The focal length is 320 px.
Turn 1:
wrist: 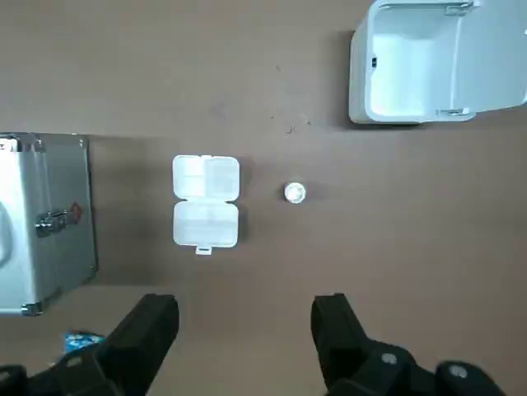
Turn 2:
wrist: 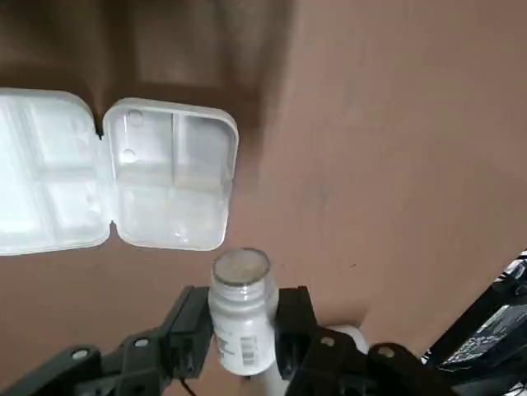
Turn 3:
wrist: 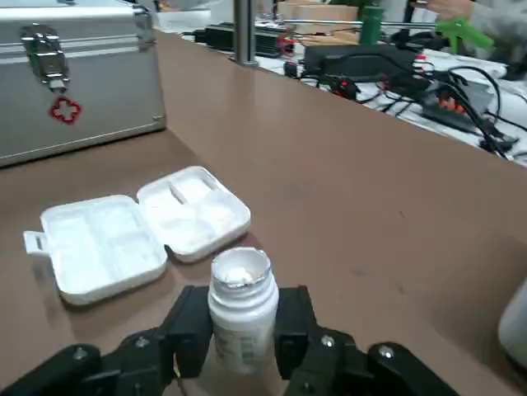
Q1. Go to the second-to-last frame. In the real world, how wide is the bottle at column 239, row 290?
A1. 25 mm

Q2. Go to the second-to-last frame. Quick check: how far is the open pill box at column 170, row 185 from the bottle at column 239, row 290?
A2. 115 mm

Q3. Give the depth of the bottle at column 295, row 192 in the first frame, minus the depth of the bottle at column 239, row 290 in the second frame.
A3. 393 mm

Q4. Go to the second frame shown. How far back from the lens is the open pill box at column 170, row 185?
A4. 205 mm

